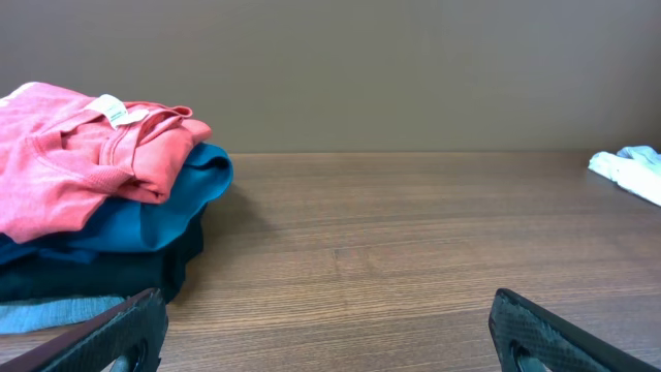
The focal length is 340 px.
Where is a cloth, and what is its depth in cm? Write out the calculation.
Position in the image: (28, 315)
Opposite edges: (60, 298), (62, 324)
Span in pixels = sqrt((62 - 60)^2 + (324 - 298)^2) = 26 px
Real span ≈ 2.1 cm
Distance = focal length * real span / span in pixels = 340 * 2.1 / 26 = 27.5 cm
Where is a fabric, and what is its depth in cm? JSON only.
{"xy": [120, 274], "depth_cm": 26.1}
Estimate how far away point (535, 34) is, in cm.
58.3
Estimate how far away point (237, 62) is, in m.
0.53
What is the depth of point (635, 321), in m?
0.32
